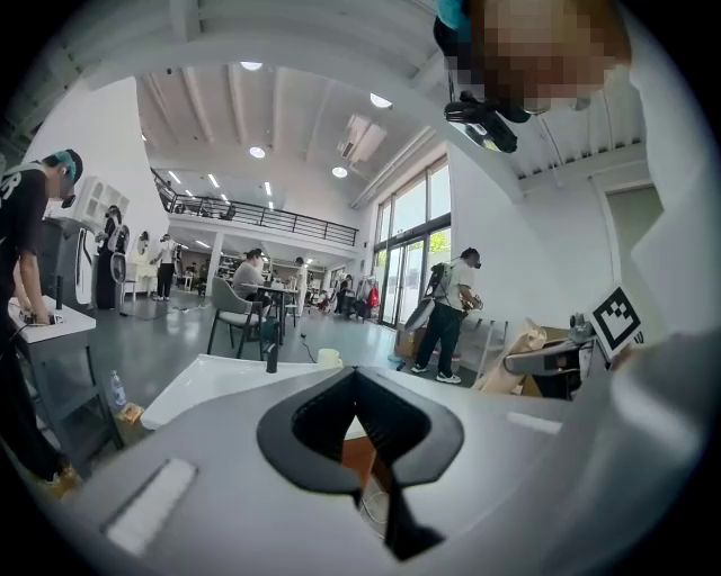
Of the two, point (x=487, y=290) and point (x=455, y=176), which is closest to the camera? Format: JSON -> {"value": "point (x=487, y=290)"}
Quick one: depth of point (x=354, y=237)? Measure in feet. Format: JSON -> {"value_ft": 24.1}
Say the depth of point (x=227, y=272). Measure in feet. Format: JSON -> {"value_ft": 18.0}
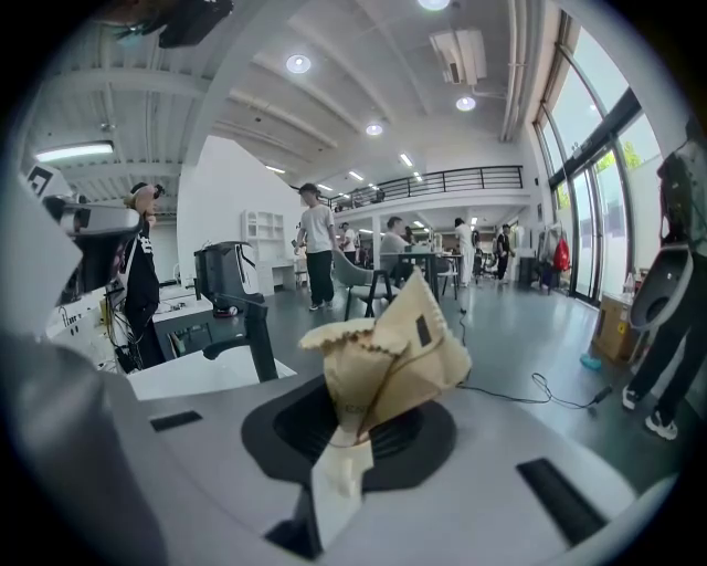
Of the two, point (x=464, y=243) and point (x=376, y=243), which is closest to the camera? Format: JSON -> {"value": "point (x=464, y=243)"}
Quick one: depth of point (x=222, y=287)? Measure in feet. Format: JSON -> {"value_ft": 6.6}
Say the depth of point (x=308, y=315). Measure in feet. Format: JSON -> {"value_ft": 7.2}
